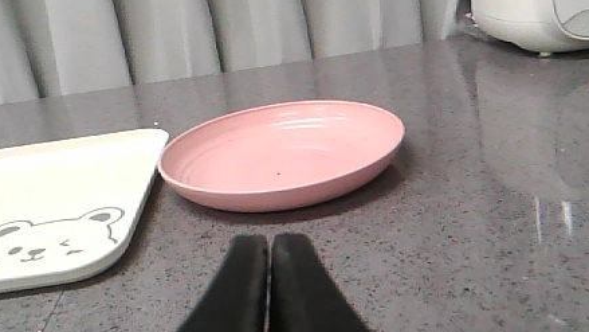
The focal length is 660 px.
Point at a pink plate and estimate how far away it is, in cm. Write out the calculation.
Position in the image: (287, 155)
Endpoints: (163, 176), (401, 136)
Apparent size = √((401 - 163)² + (176 - 136)²) = 241 px
Physical size ≈ 18.9 cm
Depth = focal length · physical size / apparent size = 660 · 18.9 / 241 = 51.8 cm
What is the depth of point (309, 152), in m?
0.565
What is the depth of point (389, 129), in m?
0.540
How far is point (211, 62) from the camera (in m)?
0.937
